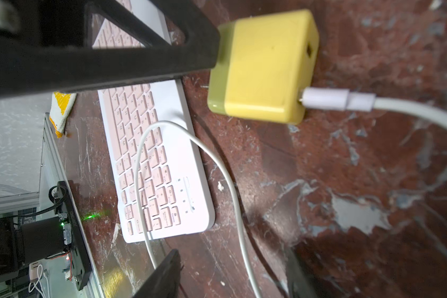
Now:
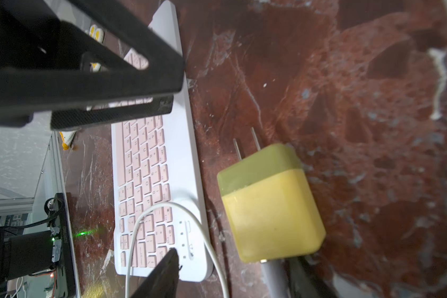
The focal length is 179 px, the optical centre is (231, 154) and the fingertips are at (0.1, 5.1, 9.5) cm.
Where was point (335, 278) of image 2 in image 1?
[334, 200]
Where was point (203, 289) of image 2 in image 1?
[208, 239]
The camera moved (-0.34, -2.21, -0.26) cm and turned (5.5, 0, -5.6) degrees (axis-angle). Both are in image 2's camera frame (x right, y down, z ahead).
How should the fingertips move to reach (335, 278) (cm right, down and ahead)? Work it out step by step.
Same point in image 1: (334, 200)
Lens distortion: small, but non-square pixels can throw off triangulation
Depth by eye ~ 8.5 cm
Right of the camera ~ 5.0 cm
Down from the camera ~ 5.5 cm
From the fingertips = (right, down, depth) - fingertips = (5.0, 5.5, 8.5) - (0.1, 5.1, 9.5) = (4.9, 0.4, -1.0) cm
Between the fingers? maybe
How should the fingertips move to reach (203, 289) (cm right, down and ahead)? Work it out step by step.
Same point in image 1: (208, 239)
Lens distortion: small, but non-square pixels can throw off triangulation
Depth by eye ~ 13.2 cm
Right of the camera ~ -2.1 cm
Down from the camera ~ 9.3 cm
From the fingertips = (right, down, depth) - fingertips = (-2.1, 9.3, 13.2) - (0.1, 5.1, 9.5) = (-2.2, 4.2, 3.7) cm
Between the fingers? no
